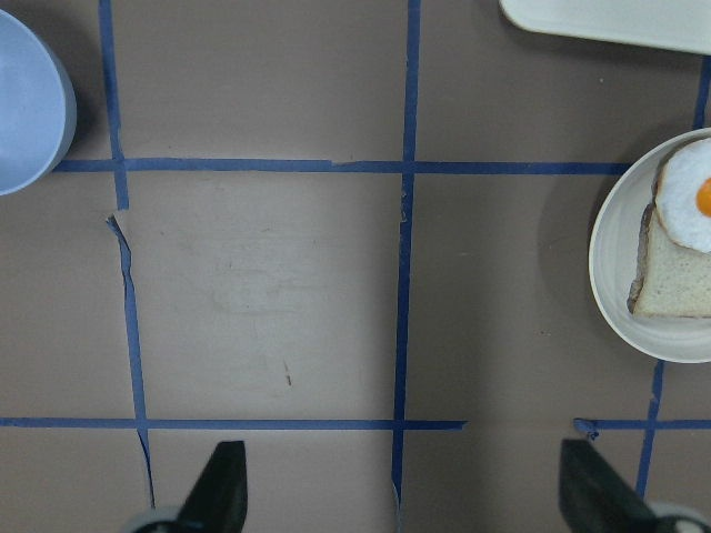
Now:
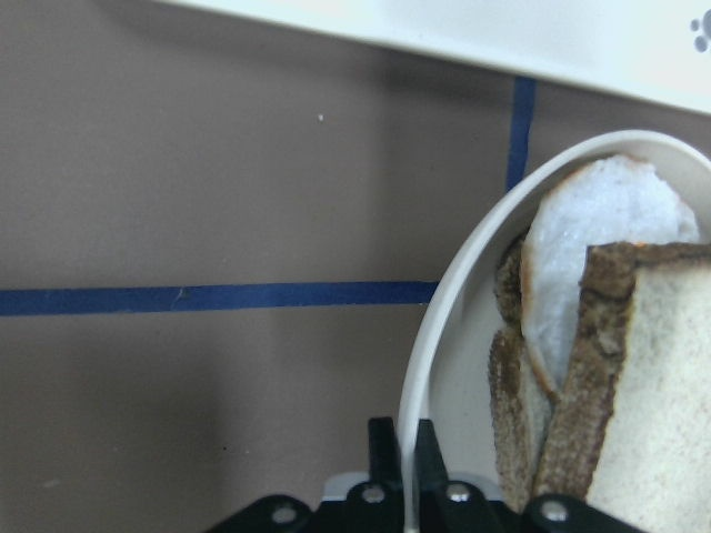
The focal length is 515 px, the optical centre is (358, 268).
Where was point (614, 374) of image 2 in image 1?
out of view
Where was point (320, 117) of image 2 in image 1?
[600, 79]
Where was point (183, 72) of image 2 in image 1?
[540, 62]
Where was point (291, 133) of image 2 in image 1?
[585, 88]
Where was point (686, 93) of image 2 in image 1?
out of view
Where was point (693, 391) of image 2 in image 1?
out of view
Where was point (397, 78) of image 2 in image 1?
[639, 58]
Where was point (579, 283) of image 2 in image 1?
out of view
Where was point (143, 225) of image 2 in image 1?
[515, 134]
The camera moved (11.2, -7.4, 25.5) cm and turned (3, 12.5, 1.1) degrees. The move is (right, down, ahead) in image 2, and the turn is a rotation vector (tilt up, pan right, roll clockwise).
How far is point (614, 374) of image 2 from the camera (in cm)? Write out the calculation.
Same point in image 1: out of view, so can't triangulate
Depth: about 15.8 cm
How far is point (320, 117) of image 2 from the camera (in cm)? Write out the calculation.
Same point in image 1: (600, 79)
Lens distortion: small
Corrected for the turn = (600, 79) rotated by (-3, -12.5, -1.1) degrees = (468, 118)
Parallax in x = 468 - 320 = 148 px
Pixels from centre = 468 - 358 = 110 px
Depth = (focal length * move right - pixels from centre * move ahead) / parallax = (515 * 11.2 - 110 * 25.5) / 148 = (5768 - 2805) / 148 = 2963 / 148 = 20.0 cm
